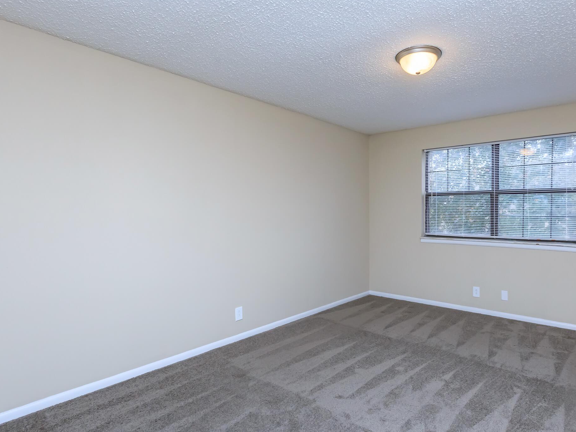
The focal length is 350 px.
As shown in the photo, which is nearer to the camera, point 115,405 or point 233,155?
point 115,405

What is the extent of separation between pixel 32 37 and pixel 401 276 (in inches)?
177

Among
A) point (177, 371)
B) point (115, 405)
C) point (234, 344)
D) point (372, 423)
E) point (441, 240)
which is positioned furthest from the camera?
point (441, 240)

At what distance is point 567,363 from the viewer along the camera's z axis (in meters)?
2.68

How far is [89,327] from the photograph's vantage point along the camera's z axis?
2639 millimetres

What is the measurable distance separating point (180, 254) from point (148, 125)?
109cm

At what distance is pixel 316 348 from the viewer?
3256mm

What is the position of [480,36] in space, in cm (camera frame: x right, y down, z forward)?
(126, -118, 222)

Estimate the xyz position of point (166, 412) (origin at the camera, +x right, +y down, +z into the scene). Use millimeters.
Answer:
(-767, 1264, 2304)

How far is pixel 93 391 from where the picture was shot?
2.62m

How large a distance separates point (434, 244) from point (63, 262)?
398 cm

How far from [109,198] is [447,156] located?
3.88 metres

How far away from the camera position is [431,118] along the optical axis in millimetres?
4163

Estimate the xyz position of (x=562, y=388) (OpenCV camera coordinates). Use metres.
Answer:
(1.97, 1.24, 2.31)

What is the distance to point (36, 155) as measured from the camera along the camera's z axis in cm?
244

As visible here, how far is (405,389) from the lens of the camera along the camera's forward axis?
95.8 inches

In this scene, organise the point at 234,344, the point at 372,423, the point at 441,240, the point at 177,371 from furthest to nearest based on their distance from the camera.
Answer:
1. the point at 441,240
2. the point at 234,344
3. the point at 177,371
4. the point at 372,423

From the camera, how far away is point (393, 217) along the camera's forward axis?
491 centimetres

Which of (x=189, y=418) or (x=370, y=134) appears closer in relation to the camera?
(x=189, y=418)

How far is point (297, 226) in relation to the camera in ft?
13.6

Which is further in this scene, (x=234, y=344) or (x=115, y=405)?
(x=234, y=344)

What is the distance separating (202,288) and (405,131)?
3.39m

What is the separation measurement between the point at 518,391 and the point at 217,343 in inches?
99.0
